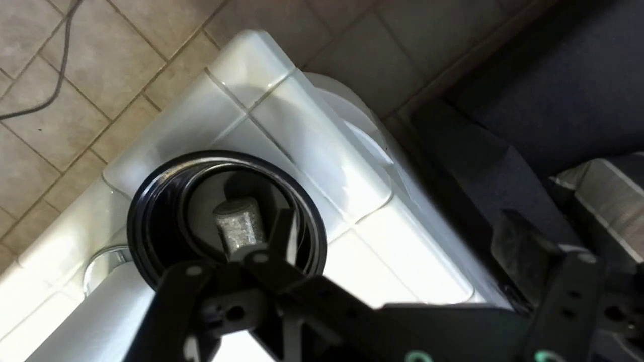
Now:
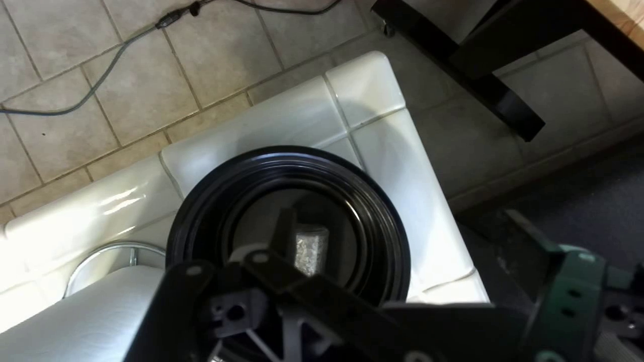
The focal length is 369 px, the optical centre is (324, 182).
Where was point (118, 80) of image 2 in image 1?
[80, 56]
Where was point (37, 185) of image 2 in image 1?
[58, 176]
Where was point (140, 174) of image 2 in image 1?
[93, 198]
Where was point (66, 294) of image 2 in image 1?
[86, 294]
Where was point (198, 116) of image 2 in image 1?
[168, 69]
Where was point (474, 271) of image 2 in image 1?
[392, 196]
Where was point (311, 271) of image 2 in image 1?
[251, 239]
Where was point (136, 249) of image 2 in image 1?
[119, 251]
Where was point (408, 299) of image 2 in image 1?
[346, 232]
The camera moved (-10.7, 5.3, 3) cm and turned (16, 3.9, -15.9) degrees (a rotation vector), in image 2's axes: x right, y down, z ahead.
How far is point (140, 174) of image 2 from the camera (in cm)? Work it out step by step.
Match in image 1: (93, 198)
Lens distortion: small
Without the rotation = (93, 198) rotated by (-16, -3.9, 15.9) degrees = (40, 233)
Disparity in x = 40 - 140 = -100 px
Pixels from centre = 40 - 324 = -284 px
Depth = (focal length * move right - pixels from centre * move ahead) / disparity = (369 * (-10.7) - (-284) * 3) / (-100) = (-3948.3 - (-852)) / (-100) = -3096.3 / (-100) = 31.0 cm
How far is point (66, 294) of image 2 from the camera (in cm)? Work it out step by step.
Match in image 1: (86, 294)
Lens distortion: small
Without the rotation = (86, 294) rotated by (-16, -3.9, 15.9) degrees = (-22, 338)
Disparity in x = -22 - 66 = -88 px
Pixels from centre = -22 - 324 = -346 px
Depth = (focal length * move right - pixels from centre * move ahead) / disparity = (369 * (-10.7) - (-346) * 3) / (-88) = (-3948.3 - (-1038)) / (-88) = -2910.3 / (-88) = 33.1 cm
